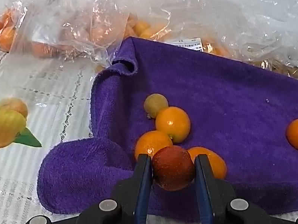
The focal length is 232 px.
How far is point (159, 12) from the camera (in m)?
0.317
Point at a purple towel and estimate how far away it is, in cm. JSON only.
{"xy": [233, 100], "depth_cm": 30.6}
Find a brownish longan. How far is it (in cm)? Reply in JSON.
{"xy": [155, 104], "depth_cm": 22.9}
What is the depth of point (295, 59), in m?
0.347
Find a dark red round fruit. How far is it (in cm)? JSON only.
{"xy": [173, 167], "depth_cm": 11.2}
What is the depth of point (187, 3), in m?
0.333
